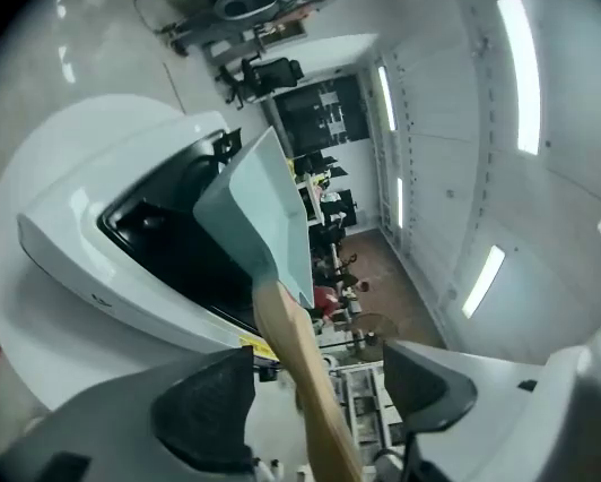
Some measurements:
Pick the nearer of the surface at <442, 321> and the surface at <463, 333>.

The surface at <463, 333>.

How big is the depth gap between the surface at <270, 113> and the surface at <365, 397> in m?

2.36 m.

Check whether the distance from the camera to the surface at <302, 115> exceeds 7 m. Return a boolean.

False

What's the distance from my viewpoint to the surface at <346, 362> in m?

2.61 m.

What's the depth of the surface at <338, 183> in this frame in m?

5.05 m.

